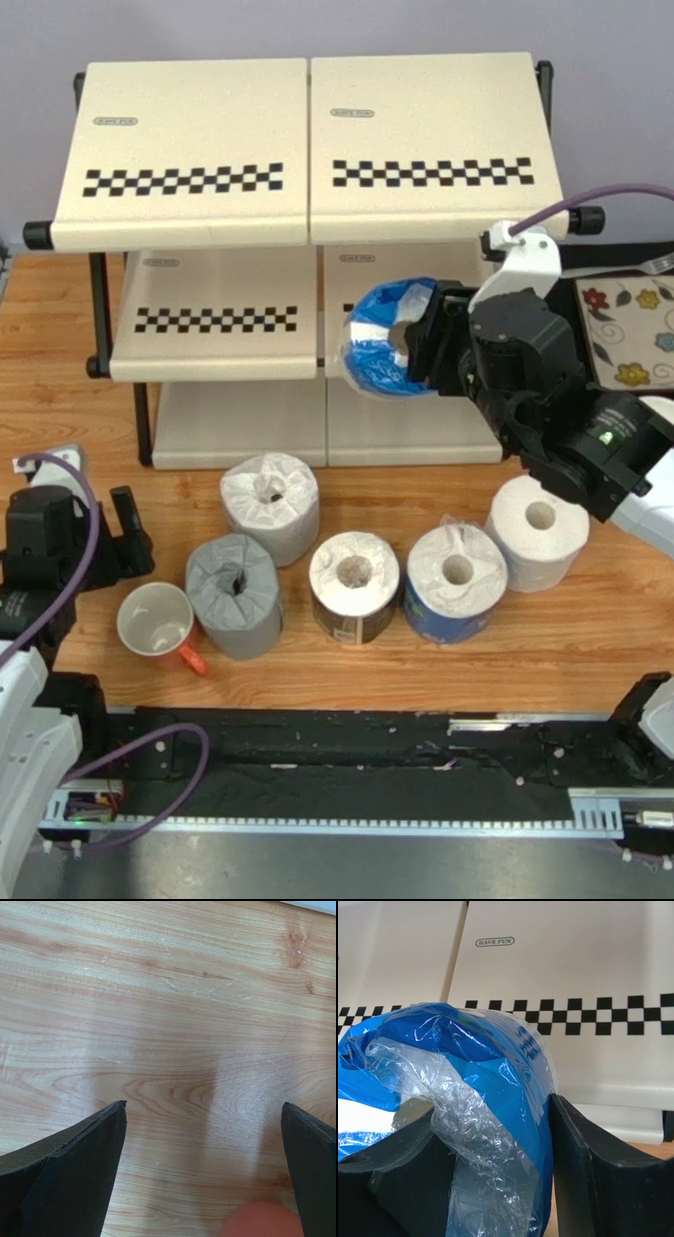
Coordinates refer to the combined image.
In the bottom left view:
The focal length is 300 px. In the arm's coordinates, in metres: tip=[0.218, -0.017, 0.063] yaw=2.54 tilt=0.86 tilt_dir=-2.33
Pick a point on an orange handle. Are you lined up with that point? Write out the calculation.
Orange handle: pixel (260, 1221)
Going straight down, the gripper lands at: (188, 1097)
Offset right in the picture ≈ 0.047 m
Offset up in the picture ≈ -0.083 m
Picture right, in the arm's axes = (cos(yaw), sin(yaw)) = (cos(2.54), sin(2.54)) = (-0.824, 0.566)
Picture up, in the arm's axes = (-sin(yaw), cos(yaw)) = (-0.566, -0.824)
Move = offset right × picture right + offset up × picture up = 0.047 × (-0.824, 0.566) + (-0.083) × (-0.566, -0.824) = (0.008, 0.095) m
Target = tip + move = (0.218, -0.017) + (0.008, 0.095) = (0.226, 0.078) m
Distance to move = √(0.008² + 0.095²) = 0.095 m
Lined up (within 0.02 m)? 0.095 ≥ 0.02, so no
